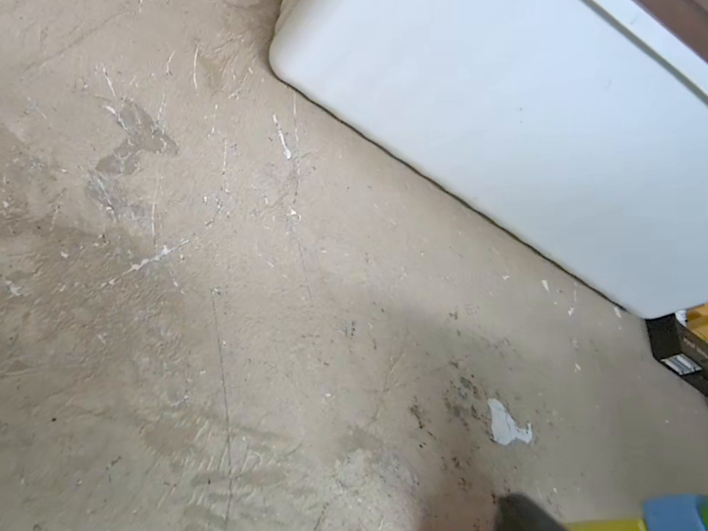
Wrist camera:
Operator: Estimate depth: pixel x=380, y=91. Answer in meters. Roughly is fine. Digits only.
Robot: 0.31
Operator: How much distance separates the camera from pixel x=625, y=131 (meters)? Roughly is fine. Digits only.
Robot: 0.32
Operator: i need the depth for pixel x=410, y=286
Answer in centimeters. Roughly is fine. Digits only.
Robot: 32
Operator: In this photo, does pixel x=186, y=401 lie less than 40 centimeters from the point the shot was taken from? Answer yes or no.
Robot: Yes
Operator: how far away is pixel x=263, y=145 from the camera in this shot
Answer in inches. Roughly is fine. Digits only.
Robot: 11
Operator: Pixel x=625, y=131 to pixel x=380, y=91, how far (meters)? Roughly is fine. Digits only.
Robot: 0.12
